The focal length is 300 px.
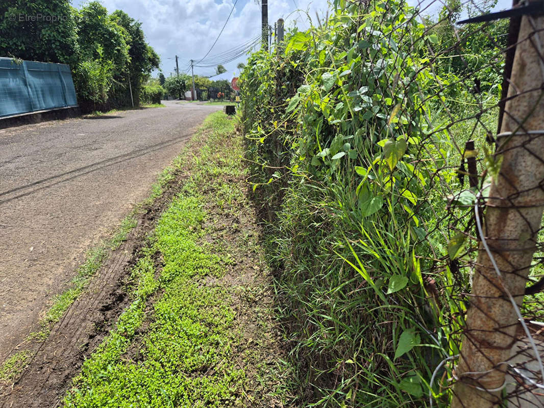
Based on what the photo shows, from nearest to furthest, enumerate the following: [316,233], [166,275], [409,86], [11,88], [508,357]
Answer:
[508,357] < [409,86] < [316,233] < [166,275] < [11,88]

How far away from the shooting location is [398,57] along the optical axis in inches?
54.8

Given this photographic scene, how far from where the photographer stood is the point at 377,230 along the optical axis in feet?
4.51

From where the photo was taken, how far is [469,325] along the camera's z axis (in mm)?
766

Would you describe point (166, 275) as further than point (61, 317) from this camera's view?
Yes

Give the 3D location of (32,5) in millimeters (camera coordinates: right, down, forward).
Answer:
(-8164, -6773, 10172)

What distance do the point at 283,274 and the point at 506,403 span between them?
170cm

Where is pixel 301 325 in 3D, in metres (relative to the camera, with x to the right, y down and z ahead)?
(0.19, 0.80, 1.97)

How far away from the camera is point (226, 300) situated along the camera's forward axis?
239cm

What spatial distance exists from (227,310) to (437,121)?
207 centimetres

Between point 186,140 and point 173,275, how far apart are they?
5.76m

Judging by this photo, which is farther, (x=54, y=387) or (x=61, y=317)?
(x=61, y=317)

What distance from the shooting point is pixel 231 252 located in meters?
2.99

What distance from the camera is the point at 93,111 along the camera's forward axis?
14.1 m

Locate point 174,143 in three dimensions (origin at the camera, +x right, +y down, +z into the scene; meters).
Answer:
(-2.39, -1.49, 7.34)

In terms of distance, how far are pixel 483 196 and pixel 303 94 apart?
151 cm

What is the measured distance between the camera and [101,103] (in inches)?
575

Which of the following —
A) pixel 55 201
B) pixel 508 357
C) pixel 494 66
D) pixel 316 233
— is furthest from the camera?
pixel 55 201

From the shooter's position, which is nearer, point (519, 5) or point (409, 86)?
point (519, 5)

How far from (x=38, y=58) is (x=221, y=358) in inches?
557

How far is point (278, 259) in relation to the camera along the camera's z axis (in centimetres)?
263

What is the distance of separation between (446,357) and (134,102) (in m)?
23.2

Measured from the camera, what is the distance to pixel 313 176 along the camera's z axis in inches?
83.9
